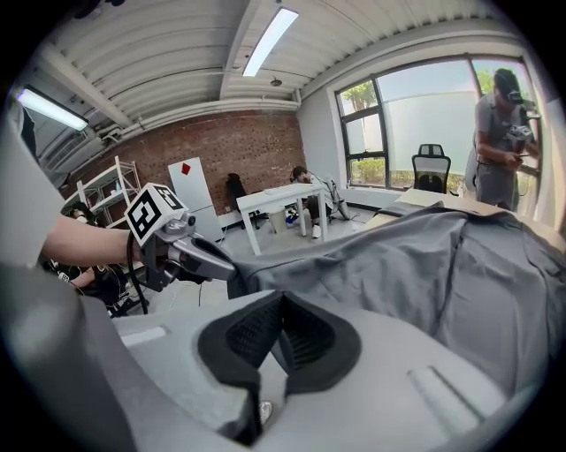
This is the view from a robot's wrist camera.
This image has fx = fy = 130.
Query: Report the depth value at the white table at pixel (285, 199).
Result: approx. 1104 millimetres
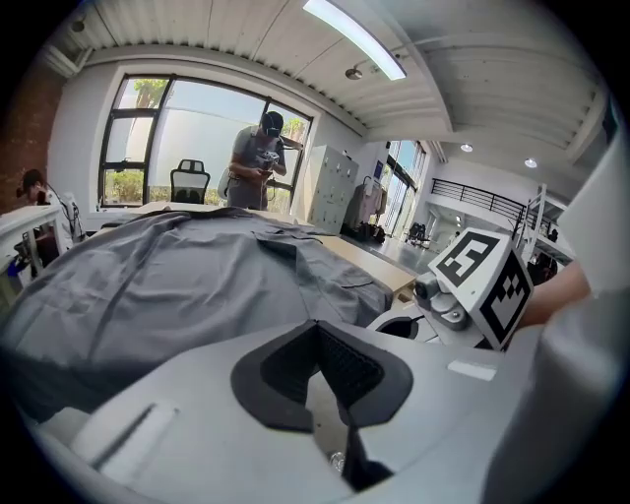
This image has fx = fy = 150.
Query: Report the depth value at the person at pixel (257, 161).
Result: approx. 1198 millimetres
